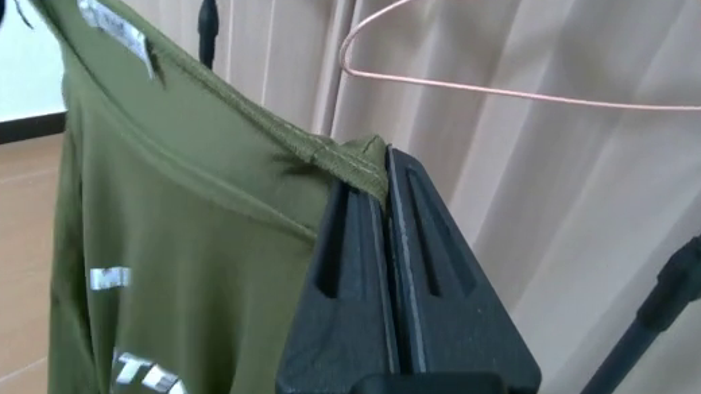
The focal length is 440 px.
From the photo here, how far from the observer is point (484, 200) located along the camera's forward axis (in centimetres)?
77.8

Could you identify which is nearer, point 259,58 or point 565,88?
point 565,88

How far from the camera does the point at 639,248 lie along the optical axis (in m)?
0.632

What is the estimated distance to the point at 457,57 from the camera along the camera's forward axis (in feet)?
2.157

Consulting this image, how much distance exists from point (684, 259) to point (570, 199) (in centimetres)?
31.6

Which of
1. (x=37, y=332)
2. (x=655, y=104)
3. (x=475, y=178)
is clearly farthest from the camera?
(x=37, y=332)

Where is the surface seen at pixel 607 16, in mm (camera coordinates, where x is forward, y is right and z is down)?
(551, 327, -229)

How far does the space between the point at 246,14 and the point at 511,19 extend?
0.498 meters

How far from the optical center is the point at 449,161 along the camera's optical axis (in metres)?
0.769

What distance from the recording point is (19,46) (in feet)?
4.819

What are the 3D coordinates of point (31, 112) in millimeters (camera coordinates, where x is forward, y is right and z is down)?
(1605, -1191, -315)

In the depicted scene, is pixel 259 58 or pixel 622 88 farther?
pixel 259 58

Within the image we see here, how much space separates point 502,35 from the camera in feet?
2.126

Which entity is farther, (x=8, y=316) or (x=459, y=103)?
(x=8, y=316)

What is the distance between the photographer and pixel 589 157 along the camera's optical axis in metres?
0.623

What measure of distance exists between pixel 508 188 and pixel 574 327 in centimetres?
25.7

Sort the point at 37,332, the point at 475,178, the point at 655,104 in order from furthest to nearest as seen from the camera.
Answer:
the point at 37,332, the point at 475,178, the point at 655,104

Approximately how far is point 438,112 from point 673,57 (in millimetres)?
312

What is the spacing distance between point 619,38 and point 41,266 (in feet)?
4.564

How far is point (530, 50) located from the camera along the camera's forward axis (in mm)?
646

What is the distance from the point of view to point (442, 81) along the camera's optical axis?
681 mm

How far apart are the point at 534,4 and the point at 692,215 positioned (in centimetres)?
35.4

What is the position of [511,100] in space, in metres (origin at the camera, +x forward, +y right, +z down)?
(0.690, 0.254, -0.152)
